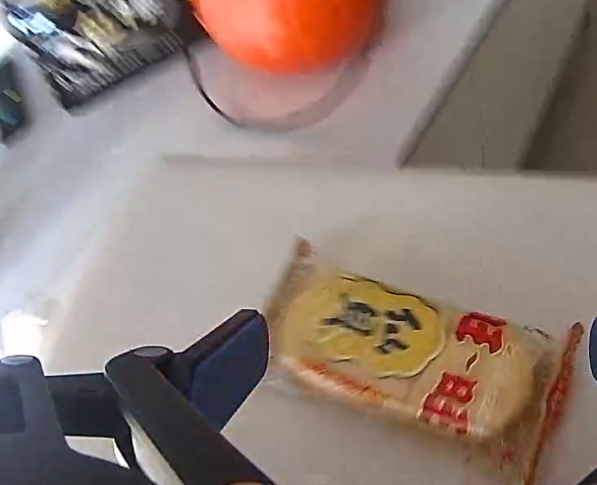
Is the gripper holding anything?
No, it doesn't appear to be

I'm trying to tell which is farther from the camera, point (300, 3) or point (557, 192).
The more distant is point (300, 3).

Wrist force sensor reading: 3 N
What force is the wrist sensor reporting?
3 N

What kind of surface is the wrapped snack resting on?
It is resting on a plain, smooth, whitish surface.

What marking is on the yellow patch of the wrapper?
Dark written characters

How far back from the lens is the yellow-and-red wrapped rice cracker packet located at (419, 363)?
About 168 millimetres from the camera.

